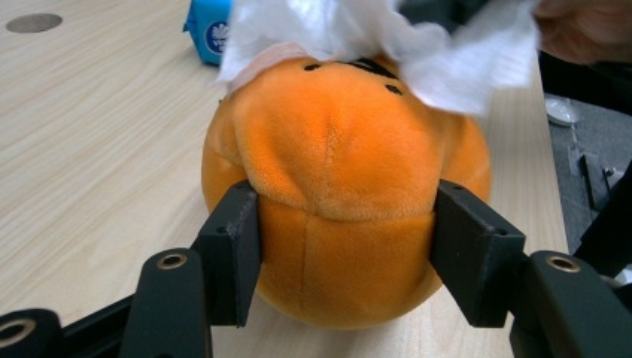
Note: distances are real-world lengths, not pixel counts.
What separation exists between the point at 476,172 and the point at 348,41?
59mm

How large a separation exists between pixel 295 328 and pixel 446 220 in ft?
0.343

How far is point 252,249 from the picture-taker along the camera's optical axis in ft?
0.274

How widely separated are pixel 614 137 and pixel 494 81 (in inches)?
69.29

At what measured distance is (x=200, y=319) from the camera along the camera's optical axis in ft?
0.168

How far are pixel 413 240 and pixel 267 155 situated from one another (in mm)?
45

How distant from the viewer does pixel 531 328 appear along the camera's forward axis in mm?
65

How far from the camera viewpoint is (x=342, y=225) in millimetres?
83

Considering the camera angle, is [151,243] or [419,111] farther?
[151,243]

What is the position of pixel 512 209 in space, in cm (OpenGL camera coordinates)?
(13.3, -2.1, -21.8)

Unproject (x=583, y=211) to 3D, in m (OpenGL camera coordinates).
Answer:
(0.908, -0.108, -1.089)

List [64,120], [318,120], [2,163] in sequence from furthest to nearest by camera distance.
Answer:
1. [64,120]
2. [2,163]
3. [318,120]

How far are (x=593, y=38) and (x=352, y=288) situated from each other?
210 mm

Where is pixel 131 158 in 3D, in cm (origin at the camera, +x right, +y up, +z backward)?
(-12.8, 1.4, -22.3)

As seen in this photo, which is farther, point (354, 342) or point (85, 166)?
point (85, 166)

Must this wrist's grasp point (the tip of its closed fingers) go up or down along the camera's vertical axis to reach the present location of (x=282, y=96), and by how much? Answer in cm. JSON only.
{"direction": "up", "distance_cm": 3.0}

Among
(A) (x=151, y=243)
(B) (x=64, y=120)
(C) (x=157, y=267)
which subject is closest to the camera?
(C) (x=157, y=267)

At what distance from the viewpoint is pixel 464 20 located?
0.106 meters

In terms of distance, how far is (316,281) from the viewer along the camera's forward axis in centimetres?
8.8

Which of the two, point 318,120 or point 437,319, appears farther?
point 437,319

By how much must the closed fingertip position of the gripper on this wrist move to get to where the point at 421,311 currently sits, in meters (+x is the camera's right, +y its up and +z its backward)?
(0.045, -0.061, -0.054)

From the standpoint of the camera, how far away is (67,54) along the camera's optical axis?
1.000 ft

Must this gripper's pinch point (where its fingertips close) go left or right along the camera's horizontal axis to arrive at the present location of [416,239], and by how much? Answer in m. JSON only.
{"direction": "right", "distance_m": 0.018}

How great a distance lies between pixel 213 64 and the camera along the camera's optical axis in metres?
0.310

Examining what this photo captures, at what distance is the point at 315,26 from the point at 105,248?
0.539ft

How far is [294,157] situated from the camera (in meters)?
0.084

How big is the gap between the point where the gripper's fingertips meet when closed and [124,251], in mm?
135
